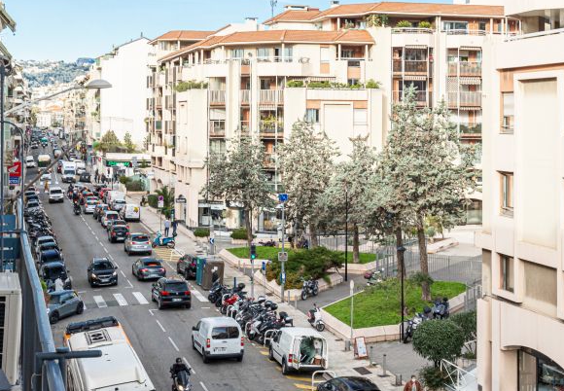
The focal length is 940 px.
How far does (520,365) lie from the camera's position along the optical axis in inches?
1120

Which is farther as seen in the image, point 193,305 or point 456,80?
point 456,80

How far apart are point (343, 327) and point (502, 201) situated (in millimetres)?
12299

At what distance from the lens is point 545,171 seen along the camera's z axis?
2635 cm

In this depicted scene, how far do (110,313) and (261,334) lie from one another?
8.41 m

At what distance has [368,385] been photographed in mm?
28945

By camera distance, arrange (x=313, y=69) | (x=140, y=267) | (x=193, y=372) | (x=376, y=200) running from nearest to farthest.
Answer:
1. (x=193, y=372)
2. (x=376, y=200)
3. (x=140, y=267)
4. (x=313, y=69)

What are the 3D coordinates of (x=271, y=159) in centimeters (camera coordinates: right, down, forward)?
(-72, -260, 6817)

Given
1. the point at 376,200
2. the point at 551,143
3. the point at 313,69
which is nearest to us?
the point at 551,143

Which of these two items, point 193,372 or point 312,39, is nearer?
point 193,372

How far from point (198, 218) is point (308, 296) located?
29.5 metres

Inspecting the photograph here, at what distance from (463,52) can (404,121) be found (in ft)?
108

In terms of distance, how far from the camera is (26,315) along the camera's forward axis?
255 inches

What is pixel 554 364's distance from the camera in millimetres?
26719

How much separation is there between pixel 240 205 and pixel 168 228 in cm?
745

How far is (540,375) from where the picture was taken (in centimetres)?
2784

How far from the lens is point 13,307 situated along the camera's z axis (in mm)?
9150

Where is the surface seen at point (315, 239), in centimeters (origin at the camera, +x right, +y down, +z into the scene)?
(205, 263, 5785)

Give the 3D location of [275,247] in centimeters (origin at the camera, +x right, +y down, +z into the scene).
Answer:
(-39, 326, 6100)

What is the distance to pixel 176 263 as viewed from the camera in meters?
58.9

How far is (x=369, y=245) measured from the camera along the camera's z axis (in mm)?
60700

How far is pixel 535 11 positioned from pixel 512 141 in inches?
153

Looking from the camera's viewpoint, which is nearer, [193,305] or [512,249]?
[512,249]
